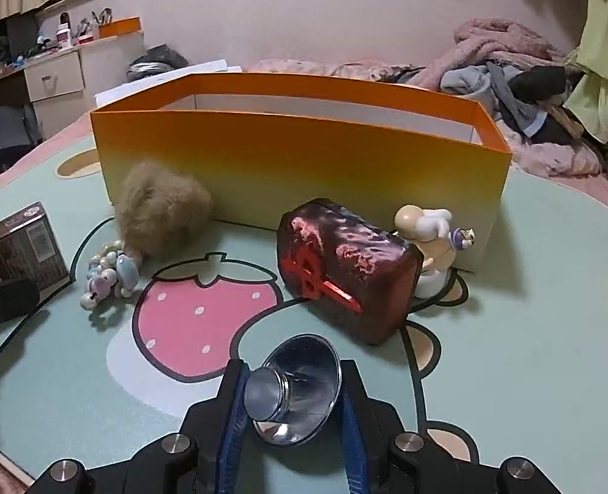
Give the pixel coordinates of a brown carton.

column 8, row 251

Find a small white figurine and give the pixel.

column 433, row 248

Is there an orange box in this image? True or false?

True.

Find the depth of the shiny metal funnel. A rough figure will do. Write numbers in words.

Ten centimetres.

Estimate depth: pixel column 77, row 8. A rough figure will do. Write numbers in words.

One hundred thirty-nine centimetres.

